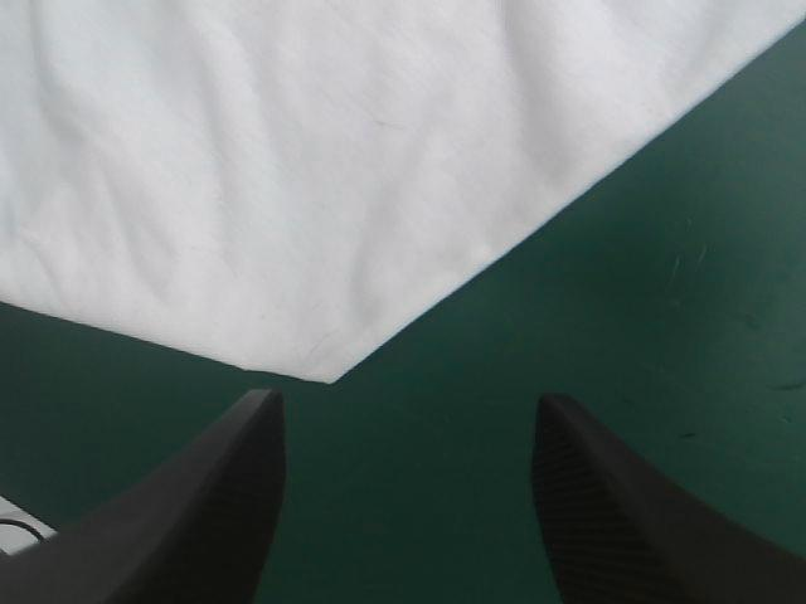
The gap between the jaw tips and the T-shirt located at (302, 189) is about 118 millimeters.
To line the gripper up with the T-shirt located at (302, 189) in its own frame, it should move 36 millimeters to the left and 24 millimeters up.
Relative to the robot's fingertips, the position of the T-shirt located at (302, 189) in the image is higher.
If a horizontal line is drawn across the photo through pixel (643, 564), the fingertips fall above it.
